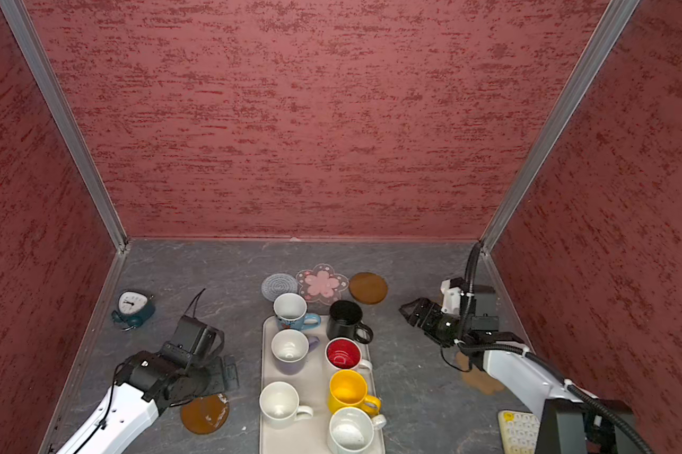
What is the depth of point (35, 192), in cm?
86.3
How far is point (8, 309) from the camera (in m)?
0.777
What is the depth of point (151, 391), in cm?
51.3
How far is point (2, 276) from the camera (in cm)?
76.0
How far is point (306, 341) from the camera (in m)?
0.910
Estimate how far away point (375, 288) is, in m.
1.123
